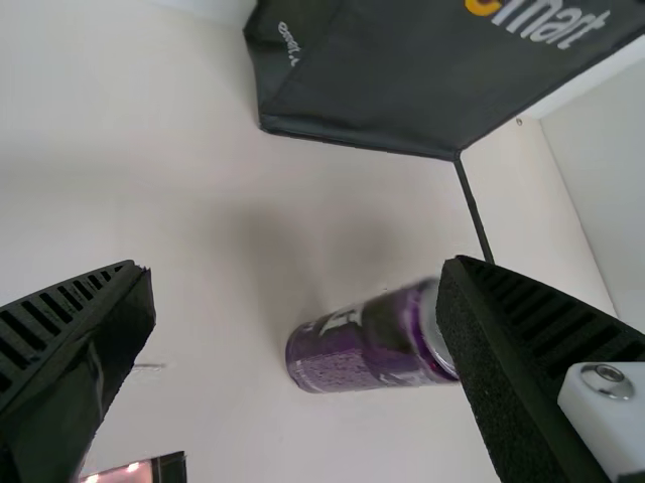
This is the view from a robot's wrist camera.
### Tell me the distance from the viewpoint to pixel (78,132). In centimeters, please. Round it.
28

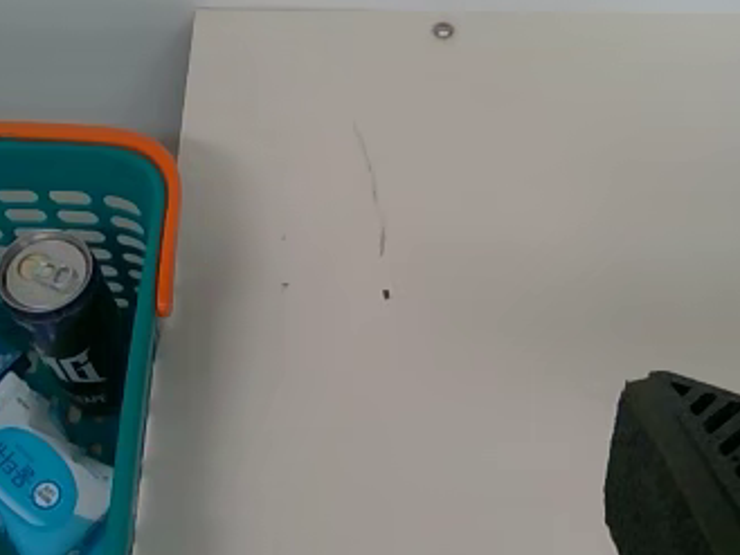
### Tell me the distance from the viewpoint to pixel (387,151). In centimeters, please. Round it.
55

